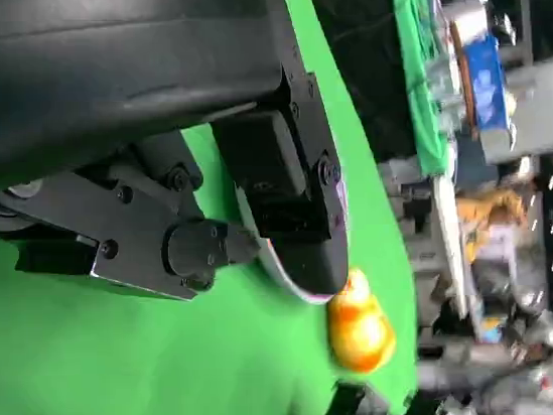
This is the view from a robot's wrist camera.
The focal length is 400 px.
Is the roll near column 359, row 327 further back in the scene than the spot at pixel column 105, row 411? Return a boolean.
True
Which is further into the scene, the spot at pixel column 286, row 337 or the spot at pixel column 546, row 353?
The spot at pixel column 546, row 353.
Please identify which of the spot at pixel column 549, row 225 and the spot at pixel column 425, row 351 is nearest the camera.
The spot at pixel column 425, row 351.
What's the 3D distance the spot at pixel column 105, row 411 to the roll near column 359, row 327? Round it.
10 inches.
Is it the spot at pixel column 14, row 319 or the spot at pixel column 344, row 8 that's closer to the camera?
The spot at pixel column 14, row 319.
